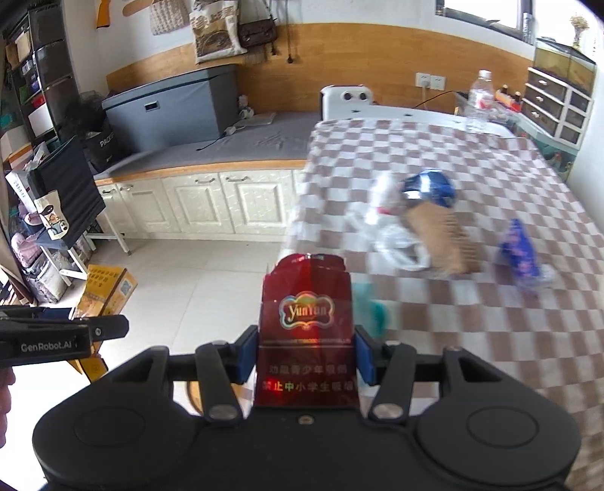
- Check which of the checked cloth near [491, 332] and the yellow carton near [106, 291] is farther from the camera.
a) the checked cloth
b) the yellow carton
- a
- How far back from the lens is the dark red glossy cigarette carton near [307, 336]?
a) 24.3 centimetres
b) 11.8 centimetres
- b
- Would you say the spot at pixel [467, 248] or the spot at pixel [149, 157] is farther from the camera?
a) the spot at pixel [467, 248]
b) the spot at pixel [149, 157]
- b
- What is the depth value of the spot at pixel [200, 214]?
a) 260.2 centimetres
b) 135.9 centimetres
- b
- Depth of the spot at pixel [487, 94] from the viewer?
a) 12.2 centimetres
b) 56.0 centimetres
c) 20.3 centimetres
d) 33.7 centimetres
- b
- Which is the far one, the spot at pixel [238, 195] or the spot at pixel [349, 262]?
a) the spot at pixel [349, 262]
b) the spot at pixel [238, 195]
- b
- The checked cloth near [491, 332] to the spot at pixel [238, 195], how far?
a) 82.9 centimetres
b) 118.1 centimetres
- b
- Give me the depth of the spot at pixel [258, 55].
a) 192.9 centimetres
b) 117.8 centimetres
- b
